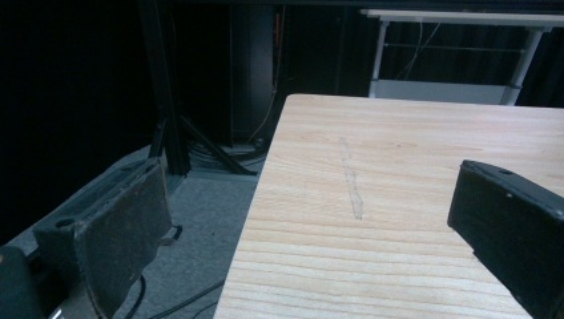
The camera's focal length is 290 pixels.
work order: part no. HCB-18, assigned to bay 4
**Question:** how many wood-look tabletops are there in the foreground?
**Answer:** there's just one.

**Question:** At what distance from the camera does the faint scratch near (350,180) appear in inches? Number only.
**Answer:** 10.4

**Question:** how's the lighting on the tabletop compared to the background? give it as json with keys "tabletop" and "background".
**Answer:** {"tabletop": "well lit", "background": "dark"}

**Question:** What's the spatial distance between the faint scratch near (350,180) and the point at (108,161) in inches? Number only.
**Answer:** 49.7

**Question:** What depth does the camera see the point at (108,161) at in inches? Number only.
**Answer:** 48.5

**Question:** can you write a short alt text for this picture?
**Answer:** a bare light wood tabletop seen between two dark gripper jaws, with a dim room behind it.

**Question:** What's the 3D distance the point at (487,134) to the point at (214,146) in inches? Number only.
**Answer:** 42.8

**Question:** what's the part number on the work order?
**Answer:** HCB-18

